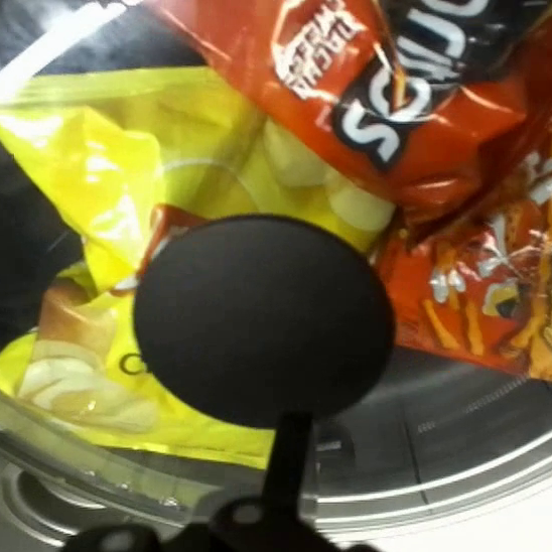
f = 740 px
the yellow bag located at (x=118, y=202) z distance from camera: 21 centimetres
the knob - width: 6 centimetres
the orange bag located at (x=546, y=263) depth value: 22 centimetres
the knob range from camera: 16 centimetres
